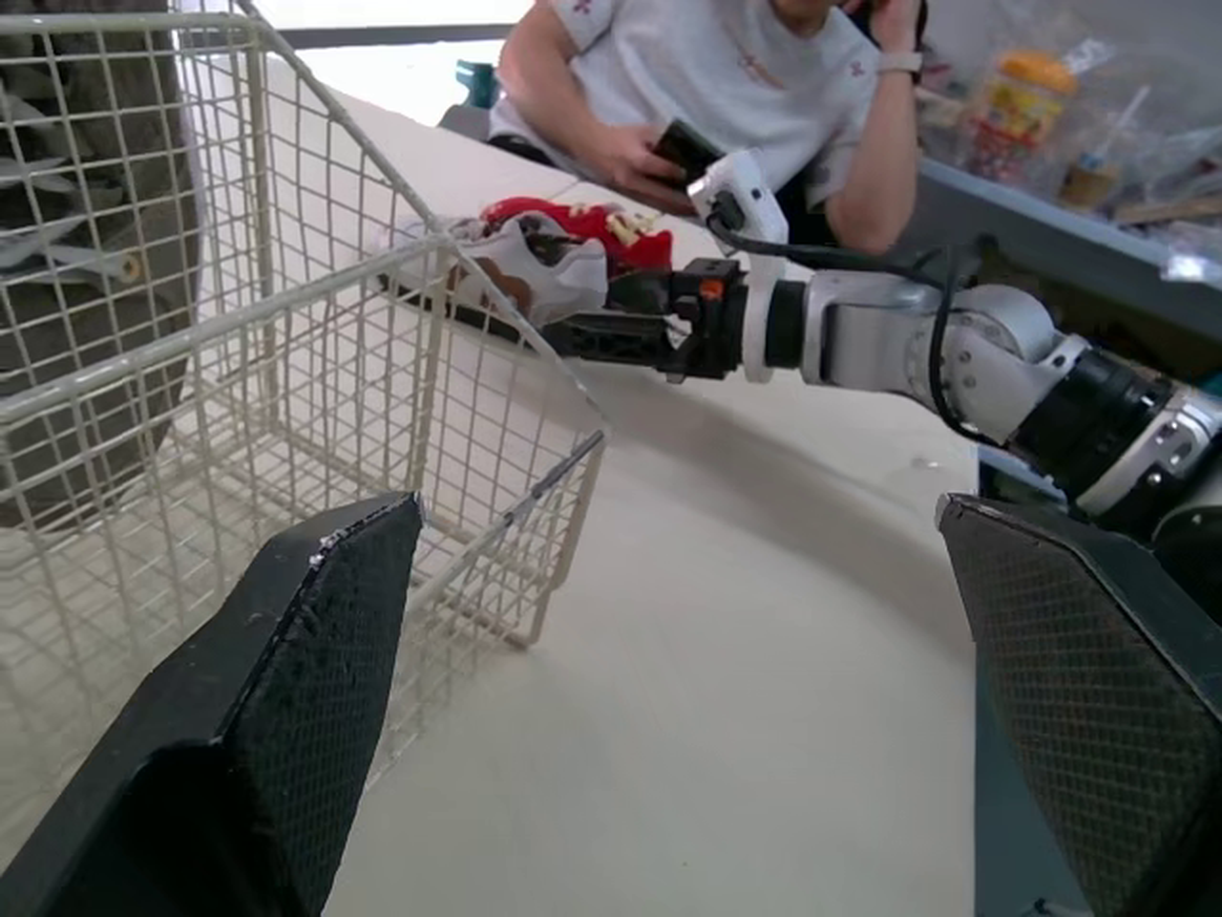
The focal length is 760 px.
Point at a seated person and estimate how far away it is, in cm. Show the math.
Position in the image: (728, 75)
Opposite edges: (491, 118), (915, 127)
Span in the image = sqrt((915 - 491)^2 + (127 - 118)^2) = 424 px
Physical span ≈ 54.0 cm
Distance = focal length * physical span / span in the image = 760 * 54.0 / 424 = 96.8 cm
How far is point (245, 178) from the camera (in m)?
0.245
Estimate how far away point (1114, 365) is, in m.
0.330
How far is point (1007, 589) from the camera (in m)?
0.085
